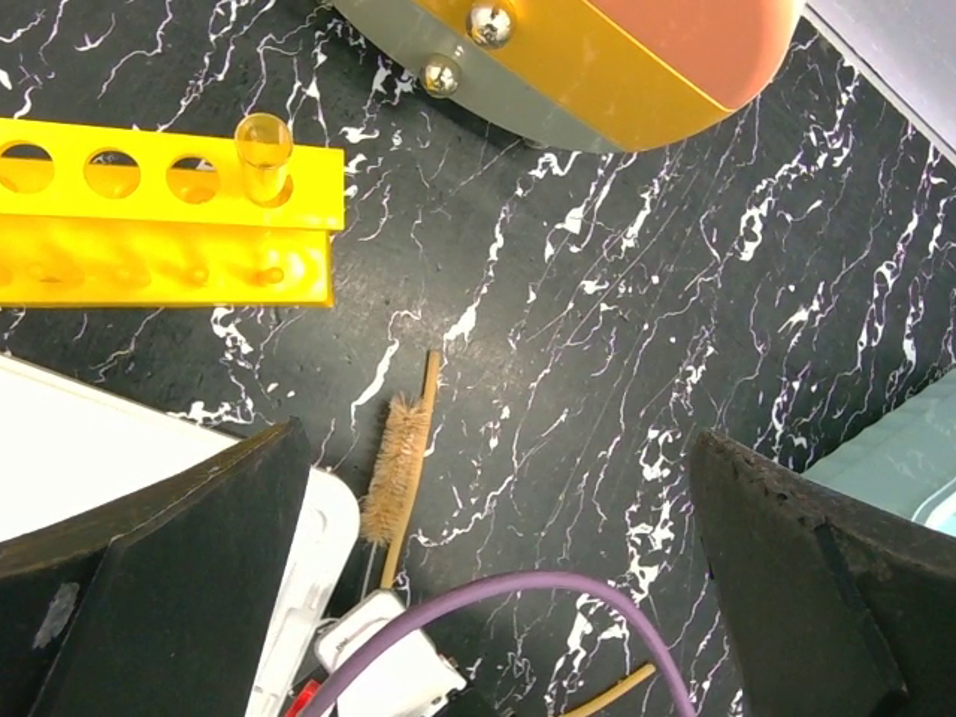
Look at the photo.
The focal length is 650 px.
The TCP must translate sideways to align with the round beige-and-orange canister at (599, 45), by 4.4cm to the right.
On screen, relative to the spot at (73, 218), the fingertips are lower.
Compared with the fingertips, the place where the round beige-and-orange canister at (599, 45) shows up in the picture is higher.
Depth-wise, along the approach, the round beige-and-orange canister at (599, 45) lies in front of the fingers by 20.5cm.
